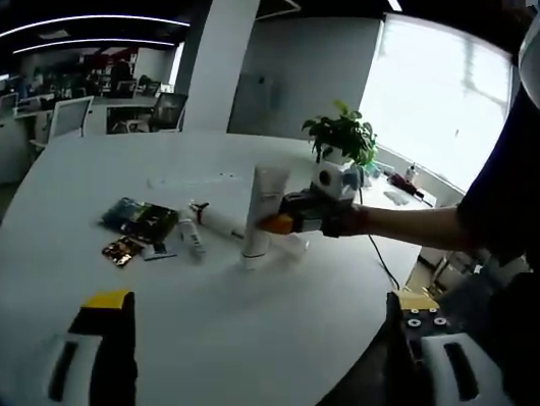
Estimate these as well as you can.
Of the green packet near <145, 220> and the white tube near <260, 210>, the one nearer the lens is the white tube.
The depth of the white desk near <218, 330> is 24.6 cm.
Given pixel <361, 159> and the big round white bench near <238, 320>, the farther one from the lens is pixel <361, 159>.
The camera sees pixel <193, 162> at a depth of 71.8 cm.
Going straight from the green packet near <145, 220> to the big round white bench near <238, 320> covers 27.3 cm.
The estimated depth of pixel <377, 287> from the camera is 39.0 cm.
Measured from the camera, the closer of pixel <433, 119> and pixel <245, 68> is pixel <433, 119>.
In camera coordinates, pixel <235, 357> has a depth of 21.7 cm.
